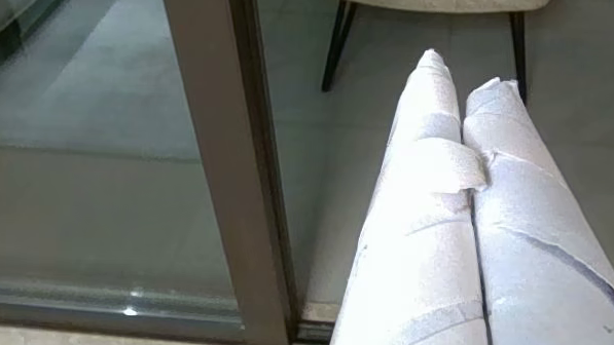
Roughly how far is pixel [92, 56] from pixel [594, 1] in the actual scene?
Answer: 1.883 meters
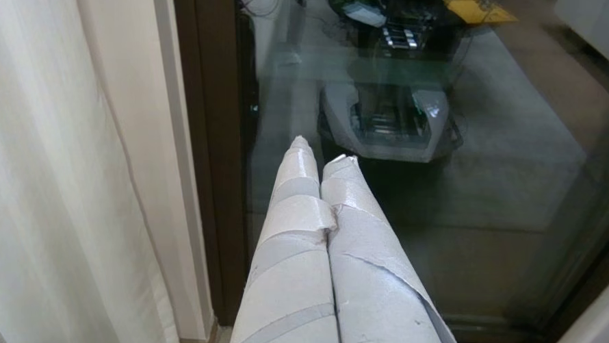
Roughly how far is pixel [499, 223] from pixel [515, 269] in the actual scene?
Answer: 0.196 meters
